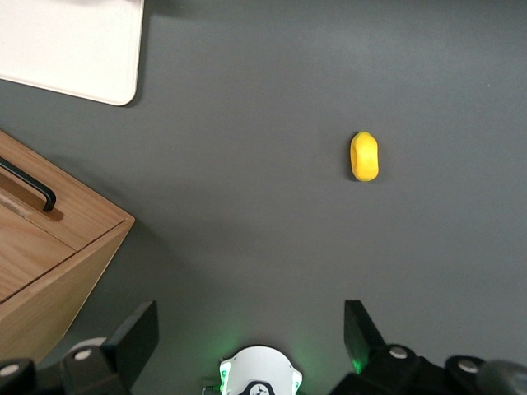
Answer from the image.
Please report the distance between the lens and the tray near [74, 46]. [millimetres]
approx. 535 mm
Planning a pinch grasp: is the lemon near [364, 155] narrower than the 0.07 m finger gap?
yes
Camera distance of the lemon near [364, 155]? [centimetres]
approx. 52.2 cm
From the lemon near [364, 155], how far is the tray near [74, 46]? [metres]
approx. 0.523 m
